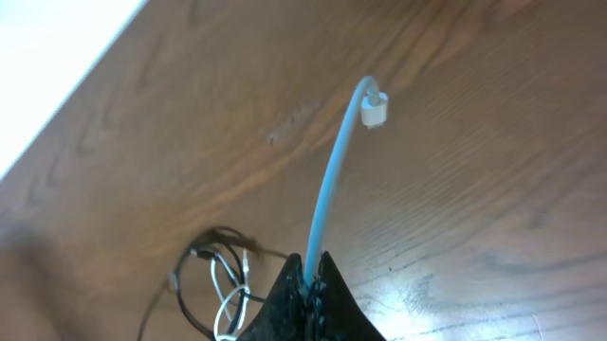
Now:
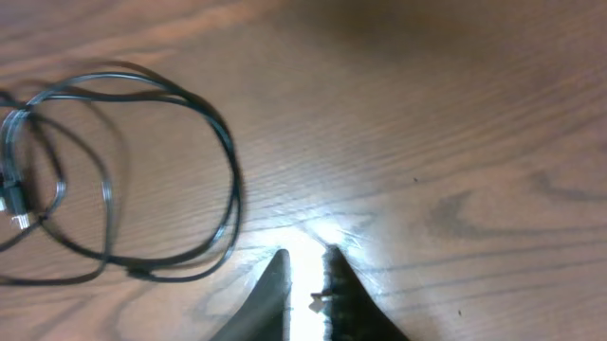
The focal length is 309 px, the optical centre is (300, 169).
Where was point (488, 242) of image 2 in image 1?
[462, 313]
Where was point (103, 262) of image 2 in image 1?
out of view
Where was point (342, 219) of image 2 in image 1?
hidden
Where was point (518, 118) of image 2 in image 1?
[451, 215]
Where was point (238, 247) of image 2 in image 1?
hidden
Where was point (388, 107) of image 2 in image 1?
[358, 221]
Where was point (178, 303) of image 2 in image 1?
out of view
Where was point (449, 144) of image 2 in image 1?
[406, 240]
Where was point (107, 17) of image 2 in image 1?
[195, 194]
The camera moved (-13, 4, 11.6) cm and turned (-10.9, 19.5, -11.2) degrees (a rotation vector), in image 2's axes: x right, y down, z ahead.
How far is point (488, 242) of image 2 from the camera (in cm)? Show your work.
In image 1: (462, 313)
Lens distortion: small
Corrected for the turn = (462, 313) rotated by (10.9, -19.5, 11.2) degrees = (318, 251)
Disparity in x = 318 − 488 = -170 px
Pixels from centre = 318 − 300 = 18 px
Depth = (focal length × move right − pixels from centre × move ahead) ÷ disparity = (309 × (-13) − 18 × 11.6) ÷ (-170) = (-4017 − 208.8) ÷ (-170) = -4225.8 ÷ (-170) = 24.9 cm
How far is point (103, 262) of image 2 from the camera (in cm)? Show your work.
In image 1: out of view, so can't triangulate
Estimated depth ≈ 28.8 cm
